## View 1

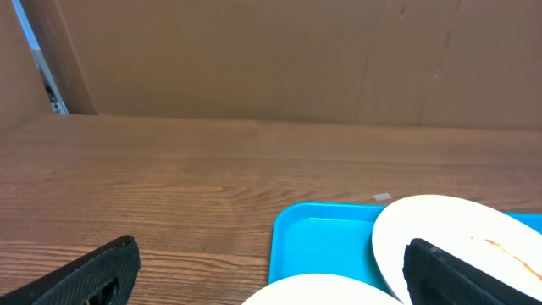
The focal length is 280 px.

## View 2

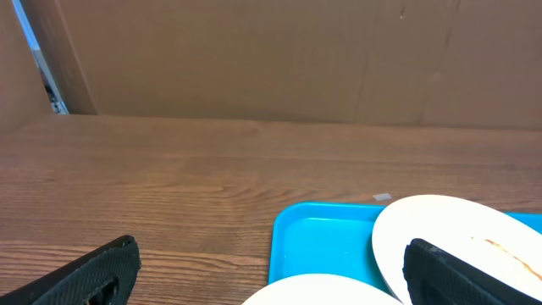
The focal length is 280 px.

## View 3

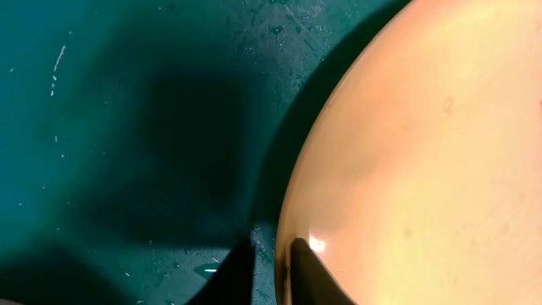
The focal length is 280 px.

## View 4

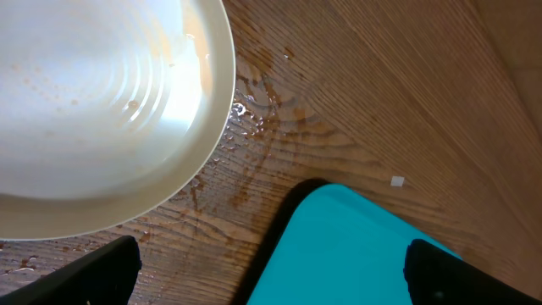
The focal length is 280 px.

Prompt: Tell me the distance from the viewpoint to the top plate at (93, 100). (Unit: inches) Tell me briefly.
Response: 6.5 inches or so.

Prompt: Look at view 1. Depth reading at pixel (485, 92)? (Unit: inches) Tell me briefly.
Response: Its depth is about 22.3 inches.

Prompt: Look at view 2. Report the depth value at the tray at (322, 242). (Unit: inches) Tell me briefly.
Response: Estimated at 12.4 inches.

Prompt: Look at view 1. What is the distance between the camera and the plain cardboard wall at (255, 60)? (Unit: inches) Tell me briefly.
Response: Around 22.2 inches.

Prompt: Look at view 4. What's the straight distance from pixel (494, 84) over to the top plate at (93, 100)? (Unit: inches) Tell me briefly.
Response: Just about 21.1 inches.

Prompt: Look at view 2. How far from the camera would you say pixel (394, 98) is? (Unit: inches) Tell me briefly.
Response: That's 22.9 inches.

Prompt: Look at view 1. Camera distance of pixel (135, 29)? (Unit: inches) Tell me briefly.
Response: Pixel (135, 29) sits about 22.0 inches away.

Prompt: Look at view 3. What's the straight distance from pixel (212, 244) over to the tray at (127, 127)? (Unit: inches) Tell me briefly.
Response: Around 1.9 inches.

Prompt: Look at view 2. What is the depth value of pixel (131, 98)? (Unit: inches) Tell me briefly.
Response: Maybe 25.2 inches.

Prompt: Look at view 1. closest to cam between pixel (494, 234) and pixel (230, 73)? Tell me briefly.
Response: Pixel (494, 234), it seems.

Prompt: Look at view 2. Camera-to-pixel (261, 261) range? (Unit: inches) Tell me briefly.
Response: That's 11.4 inches.

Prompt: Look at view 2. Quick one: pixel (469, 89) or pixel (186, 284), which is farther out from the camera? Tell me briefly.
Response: It would be pixel (469, 89).

